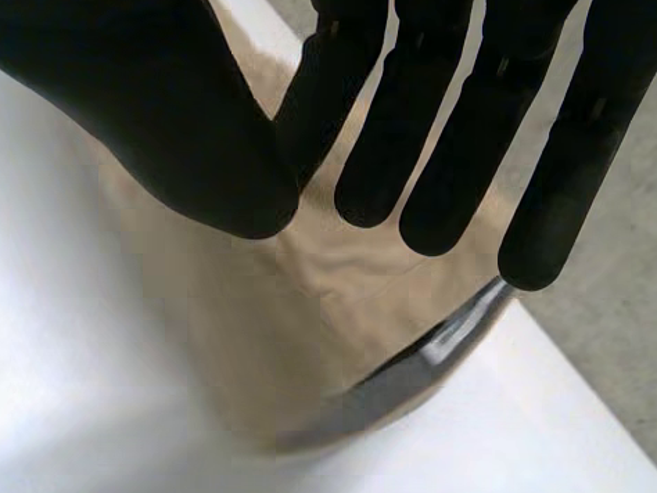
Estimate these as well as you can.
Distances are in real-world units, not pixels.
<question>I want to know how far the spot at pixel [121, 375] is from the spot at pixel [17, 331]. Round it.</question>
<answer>About 5 centimetres.</answer>
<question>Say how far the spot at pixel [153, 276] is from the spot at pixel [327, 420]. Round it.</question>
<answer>About 12 centimetres.</answer>
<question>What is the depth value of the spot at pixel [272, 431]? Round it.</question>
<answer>About 27 centimetres.</answer>
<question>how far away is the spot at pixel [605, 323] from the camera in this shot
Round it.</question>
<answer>About 55 centimetres.</answer>
